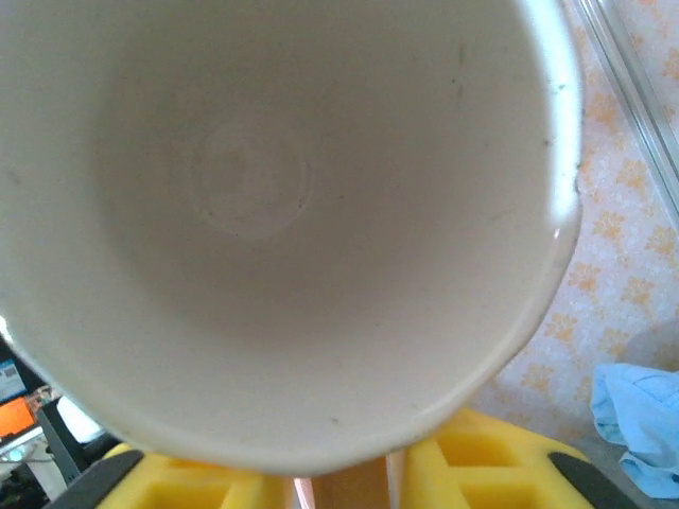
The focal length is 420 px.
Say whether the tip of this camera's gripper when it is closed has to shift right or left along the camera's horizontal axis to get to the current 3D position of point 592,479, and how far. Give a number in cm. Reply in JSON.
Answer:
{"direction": "right", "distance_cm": 3.4}

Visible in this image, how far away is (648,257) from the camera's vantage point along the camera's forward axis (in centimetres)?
69.9

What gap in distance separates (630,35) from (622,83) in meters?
0.07

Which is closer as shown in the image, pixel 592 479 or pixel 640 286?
pixel 592 479

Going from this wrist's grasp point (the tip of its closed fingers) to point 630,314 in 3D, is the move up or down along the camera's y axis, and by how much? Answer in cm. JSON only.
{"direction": "down", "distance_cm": 7.4}

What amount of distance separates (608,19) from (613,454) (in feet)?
2.20

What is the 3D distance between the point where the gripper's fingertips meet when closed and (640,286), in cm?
79.3

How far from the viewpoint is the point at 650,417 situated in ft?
1.69

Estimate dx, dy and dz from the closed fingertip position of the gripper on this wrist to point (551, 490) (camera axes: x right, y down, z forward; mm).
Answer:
(27, -4, -39)

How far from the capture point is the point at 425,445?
0.06 meters

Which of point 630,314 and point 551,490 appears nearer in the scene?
point 551,490

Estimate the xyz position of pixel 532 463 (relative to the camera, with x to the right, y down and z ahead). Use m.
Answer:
(0.027, 0.031, 0.060)

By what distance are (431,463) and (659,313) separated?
83.6cm

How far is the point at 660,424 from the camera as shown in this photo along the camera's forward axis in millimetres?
505

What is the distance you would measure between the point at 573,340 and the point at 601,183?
0.892 ft

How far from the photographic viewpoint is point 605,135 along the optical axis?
0.69 metres

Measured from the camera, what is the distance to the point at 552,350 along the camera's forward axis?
0.71m

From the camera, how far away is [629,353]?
2.325 ft

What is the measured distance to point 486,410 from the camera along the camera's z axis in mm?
721

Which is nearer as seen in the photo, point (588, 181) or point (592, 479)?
point (592, 479)

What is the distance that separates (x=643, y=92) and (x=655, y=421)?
0.49 metres

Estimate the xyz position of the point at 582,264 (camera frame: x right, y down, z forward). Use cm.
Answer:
(40.9, 2.3, 70.4)

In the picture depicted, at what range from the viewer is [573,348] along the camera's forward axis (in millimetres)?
711

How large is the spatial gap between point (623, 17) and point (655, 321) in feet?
1.64

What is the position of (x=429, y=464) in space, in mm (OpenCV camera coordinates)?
(12, 31, 59)
